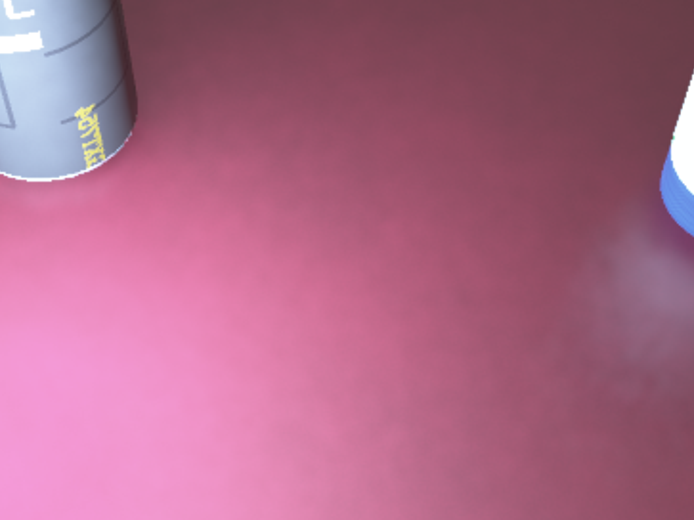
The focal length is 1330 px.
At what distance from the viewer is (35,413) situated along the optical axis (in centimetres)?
34.5

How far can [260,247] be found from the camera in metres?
0.378

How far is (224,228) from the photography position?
38.2 centimetres

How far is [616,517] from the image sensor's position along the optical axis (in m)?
0.330

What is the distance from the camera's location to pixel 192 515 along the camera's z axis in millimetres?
328
